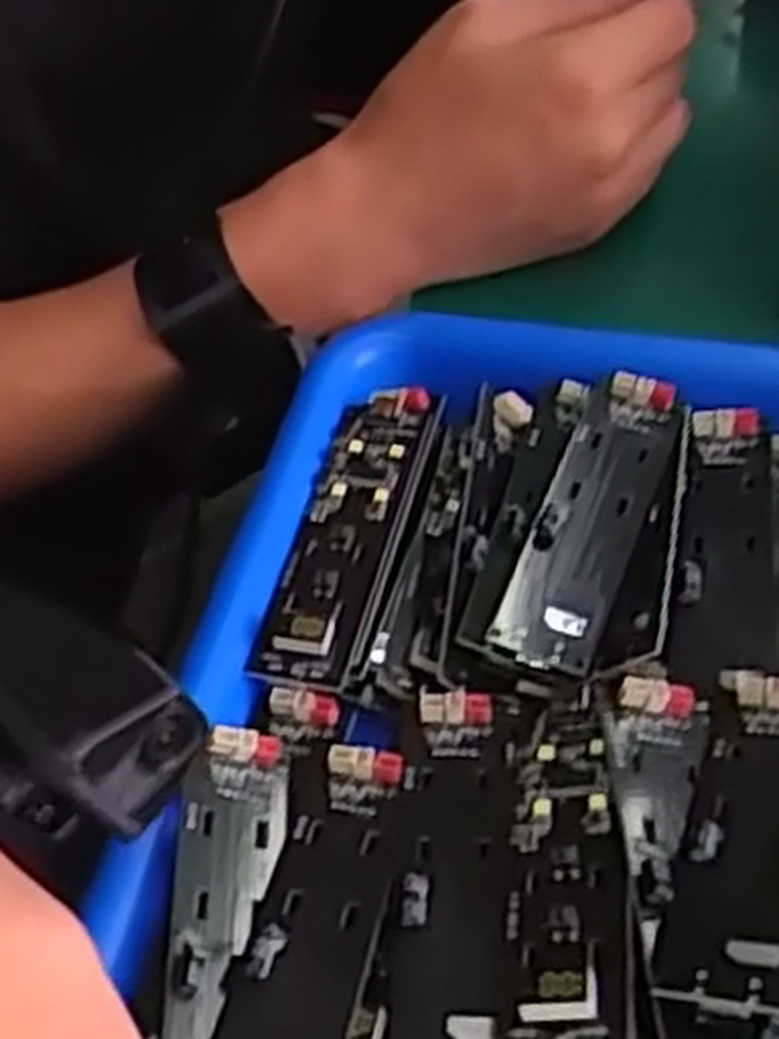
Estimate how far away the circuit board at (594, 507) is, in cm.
33.3
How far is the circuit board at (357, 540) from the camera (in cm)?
33.8
